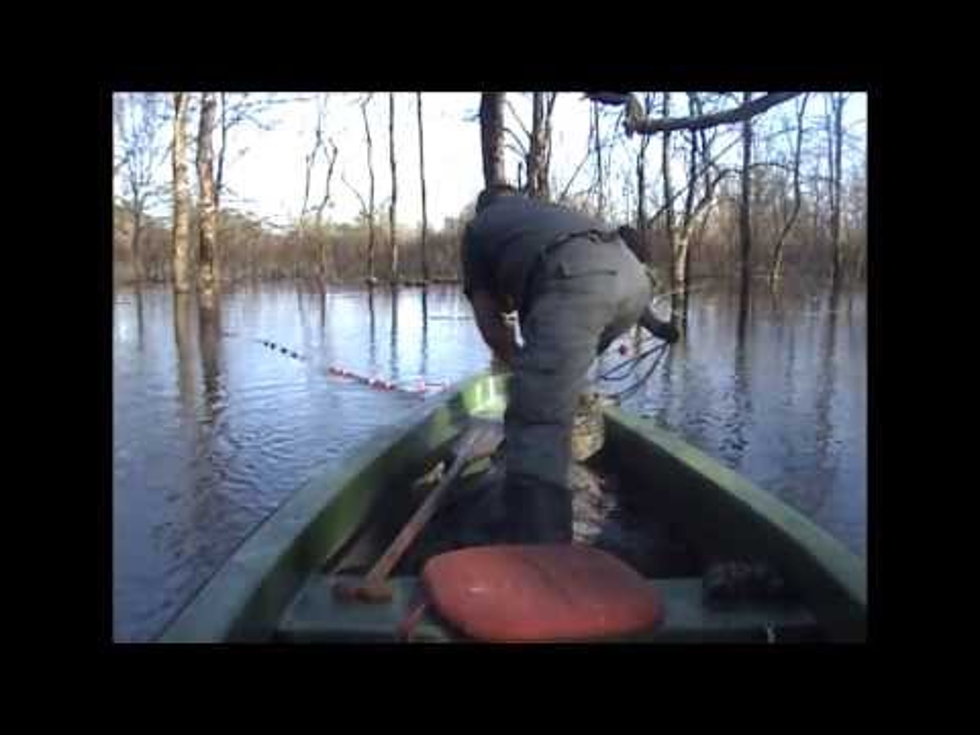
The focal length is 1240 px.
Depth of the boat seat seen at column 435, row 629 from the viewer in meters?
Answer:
around 1.84 meters
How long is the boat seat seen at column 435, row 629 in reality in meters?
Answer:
around 0.80 meters
